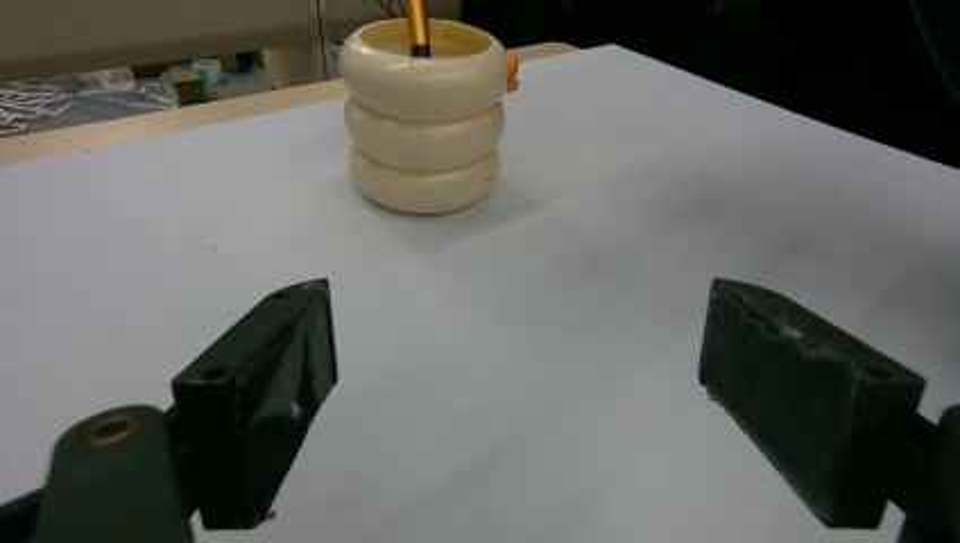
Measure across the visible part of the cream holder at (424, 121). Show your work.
True size ≈ 9.6 cm
Edges: (344, 113), (503, 120)
Size in the image = √((503 − 344)² + (120 − 113)²) = 159 px
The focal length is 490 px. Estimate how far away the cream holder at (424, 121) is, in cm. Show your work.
Depth = focal length × true size ÷ size in the image = 490 × 9.6 ÷ 159 = 29.6 cm
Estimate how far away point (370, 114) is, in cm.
28.5
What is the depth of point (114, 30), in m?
1.294
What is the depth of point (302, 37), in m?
1.601
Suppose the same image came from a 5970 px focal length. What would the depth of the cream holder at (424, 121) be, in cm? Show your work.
Depth = focal length × true size ÷ size in the image = 5970 × 9.6 ÷ 159 = 360.5 cm
